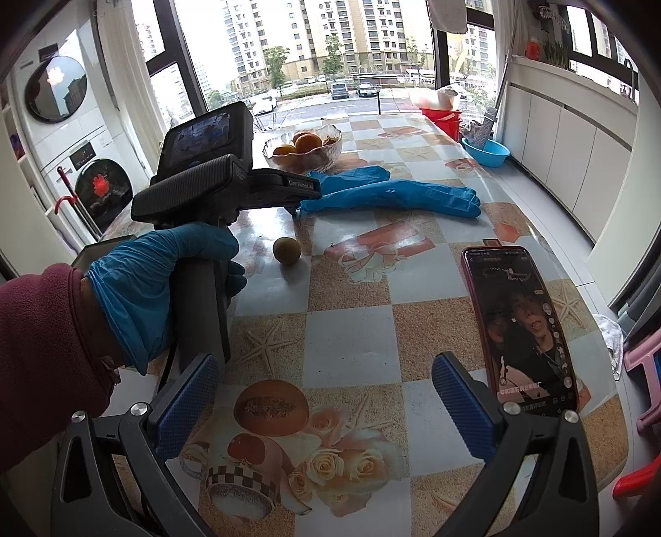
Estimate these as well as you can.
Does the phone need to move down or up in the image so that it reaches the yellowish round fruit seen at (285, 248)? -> up
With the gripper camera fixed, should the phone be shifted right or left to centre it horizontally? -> left
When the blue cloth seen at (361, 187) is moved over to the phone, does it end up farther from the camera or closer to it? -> closer
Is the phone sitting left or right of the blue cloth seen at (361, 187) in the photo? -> right
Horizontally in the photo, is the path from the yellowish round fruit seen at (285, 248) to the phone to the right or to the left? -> right
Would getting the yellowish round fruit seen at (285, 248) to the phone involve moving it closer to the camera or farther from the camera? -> closer
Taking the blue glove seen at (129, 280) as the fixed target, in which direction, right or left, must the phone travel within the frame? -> left
